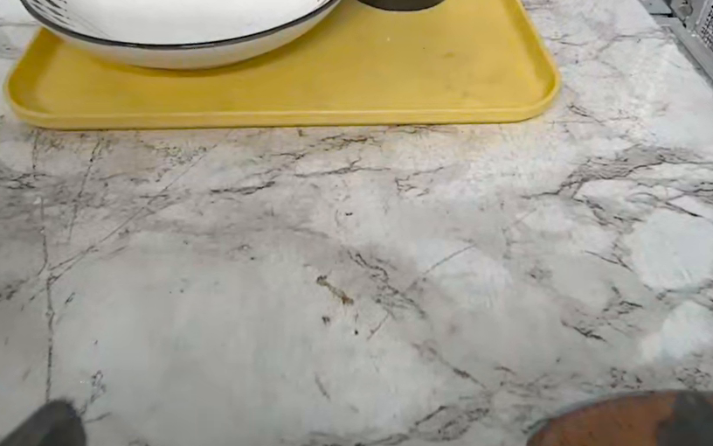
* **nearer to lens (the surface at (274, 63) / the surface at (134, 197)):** The surface at (134, 197).
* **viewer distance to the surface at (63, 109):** 32 cm.
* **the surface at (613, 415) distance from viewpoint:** 22 cm.
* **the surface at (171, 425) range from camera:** 22 cm.
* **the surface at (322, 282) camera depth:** 26 cm.
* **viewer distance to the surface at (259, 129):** 32 cm.
